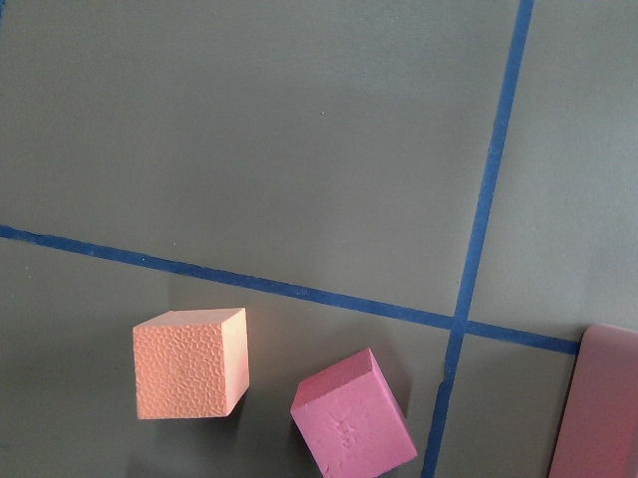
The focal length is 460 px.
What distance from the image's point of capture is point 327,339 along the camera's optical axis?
1.144ft

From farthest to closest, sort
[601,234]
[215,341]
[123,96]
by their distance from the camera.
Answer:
[123,96] > [601,234] > [215,341]

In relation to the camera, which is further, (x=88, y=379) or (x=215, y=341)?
(x=88, y=379)

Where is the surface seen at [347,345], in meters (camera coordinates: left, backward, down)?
(-0.021, -0.348, 0.081)

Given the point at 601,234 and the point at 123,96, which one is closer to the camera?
the point at 601,234

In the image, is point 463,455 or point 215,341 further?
point 463,455

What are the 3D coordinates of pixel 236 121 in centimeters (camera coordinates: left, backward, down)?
(6.3, -35.0, -8.8)

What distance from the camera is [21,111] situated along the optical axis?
36.2 cm

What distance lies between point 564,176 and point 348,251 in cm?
16.6

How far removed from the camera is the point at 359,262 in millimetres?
346

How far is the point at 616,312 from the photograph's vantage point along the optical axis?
1.097 feet

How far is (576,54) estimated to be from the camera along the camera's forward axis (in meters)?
0.333

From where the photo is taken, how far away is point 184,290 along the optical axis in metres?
0.356

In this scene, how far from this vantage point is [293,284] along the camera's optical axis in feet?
1.148

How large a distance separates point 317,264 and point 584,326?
201 millimetres

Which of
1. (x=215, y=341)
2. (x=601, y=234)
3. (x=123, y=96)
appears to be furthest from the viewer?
(x=123, y=96)

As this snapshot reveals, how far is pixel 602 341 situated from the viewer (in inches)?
12.13

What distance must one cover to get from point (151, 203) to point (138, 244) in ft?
0.109

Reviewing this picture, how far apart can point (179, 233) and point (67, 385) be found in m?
0.152

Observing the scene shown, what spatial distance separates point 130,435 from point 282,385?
0.419ft

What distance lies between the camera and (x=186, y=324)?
30.1cm

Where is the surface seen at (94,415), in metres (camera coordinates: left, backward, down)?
(0.178, -0.362, 0.141)

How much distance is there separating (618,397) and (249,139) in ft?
0.980
